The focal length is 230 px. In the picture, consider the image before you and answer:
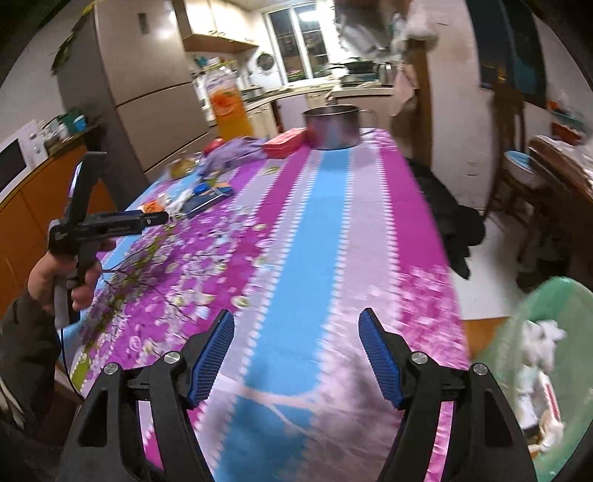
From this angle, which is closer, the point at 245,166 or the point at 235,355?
the point at 235,355

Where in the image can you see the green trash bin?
(533, 333)

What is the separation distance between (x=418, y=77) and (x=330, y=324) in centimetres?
136.6

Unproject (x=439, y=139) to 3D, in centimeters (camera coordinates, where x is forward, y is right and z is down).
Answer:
(102.2, 83.6, -66.5)

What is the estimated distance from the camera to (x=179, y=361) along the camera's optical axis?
0.234 feet

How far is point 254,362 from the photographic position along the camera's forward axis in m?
0.169

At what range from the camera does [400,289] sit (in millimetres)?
189

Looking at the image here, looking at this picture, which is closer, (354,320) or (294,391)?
(294,391)

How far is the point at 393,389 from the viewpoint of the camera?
6.6 cm

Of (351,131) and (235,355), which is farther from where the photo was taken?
(351,131)

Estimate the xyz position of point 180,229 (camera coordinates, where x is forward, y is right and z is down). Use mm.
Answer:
(353, -198, -41)

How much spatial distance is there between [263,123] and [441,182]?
1719 mm

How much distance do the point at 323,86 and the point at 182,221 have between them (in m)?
2.801

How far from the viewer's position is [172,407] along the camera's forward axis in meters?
0.050

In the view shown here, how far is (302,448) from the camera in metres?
0.113

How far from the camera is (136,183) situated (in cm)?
82.4

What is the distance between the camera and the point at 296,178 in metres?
0.387

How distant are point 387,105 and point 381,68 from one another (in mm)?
348
